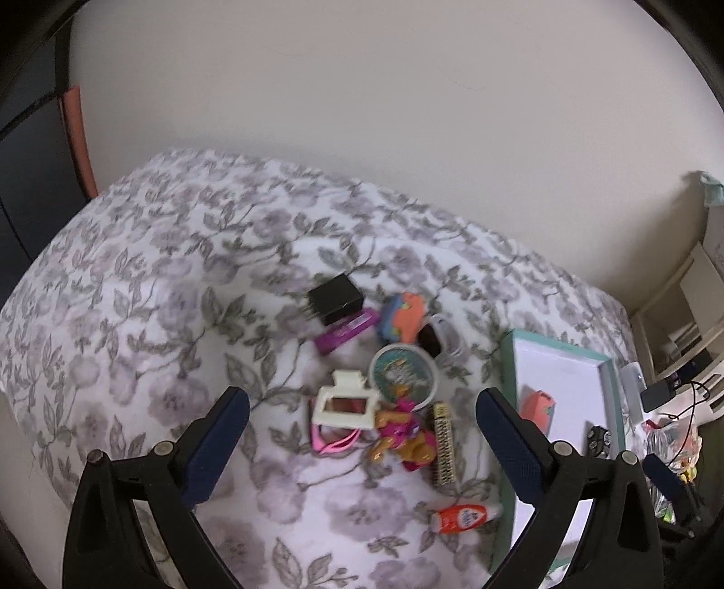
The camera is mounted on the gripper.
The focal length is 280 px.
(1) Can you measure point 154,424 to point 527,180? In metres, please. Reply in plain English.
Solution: The direct distance between point 154,424 and point 527,180 works out to 0.644 metres.
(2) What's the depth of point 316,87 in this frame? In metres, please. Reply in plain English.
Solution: From where the picture was taken, point 316,87 is about 0.392 metres away.
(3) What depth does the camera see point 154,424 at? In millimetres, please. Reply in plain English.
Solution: The distance between the lens and point 154,424 is 205 millimetres.
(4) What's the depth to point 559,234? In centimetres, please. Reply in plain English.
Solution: Along the camera's viewing axis, point 559,234 is 43.7 centimetres out.
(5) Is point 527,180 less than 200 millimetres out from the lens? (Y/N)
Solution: N
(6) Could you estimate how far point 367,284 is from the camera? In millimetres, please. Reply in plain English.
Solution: The z-distance from the camera to point 367,284 is 349 millimetres.
